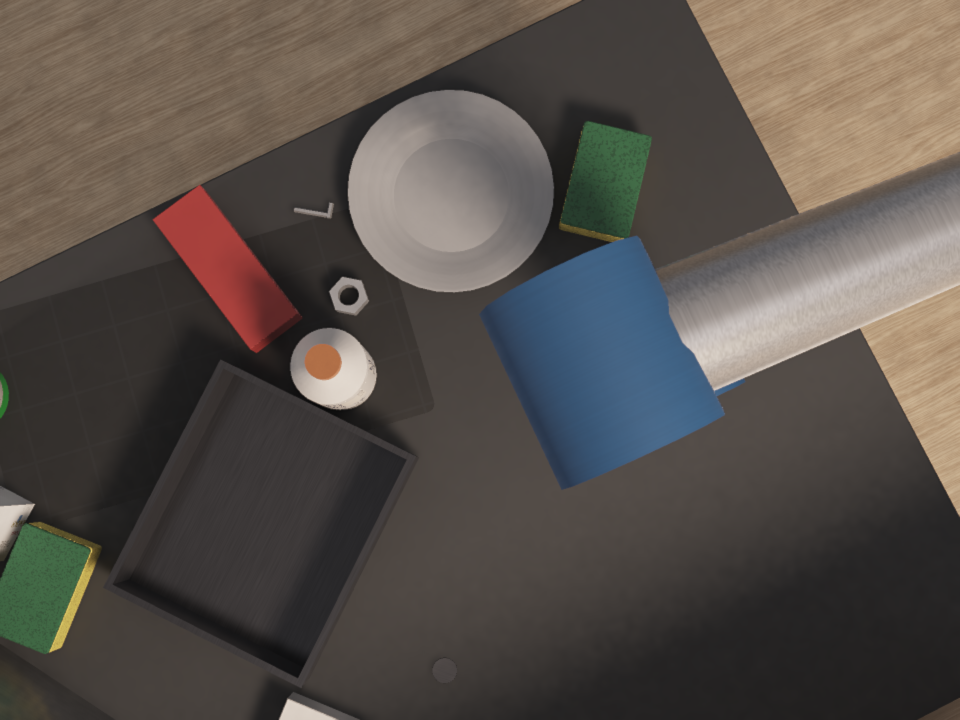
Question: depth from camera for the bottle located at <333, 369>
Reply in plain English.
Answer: Roughly 40.8 in from the viewpoint.

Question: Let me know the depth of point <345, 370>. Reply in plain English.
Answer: Looks like 41.7 in.

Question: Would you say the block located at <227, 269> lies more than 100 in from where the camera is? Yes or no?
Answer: no

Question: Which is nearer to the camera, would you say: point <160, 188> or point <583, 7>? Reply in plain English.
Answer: Going with point <583, 7>.

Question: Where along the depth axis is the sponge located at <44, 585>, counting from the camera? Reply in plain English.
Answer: 44.2 in, roughly.

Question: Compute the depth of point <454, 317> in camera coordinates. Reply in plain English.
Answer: Point <454, 317> sits about 46.7 in away.

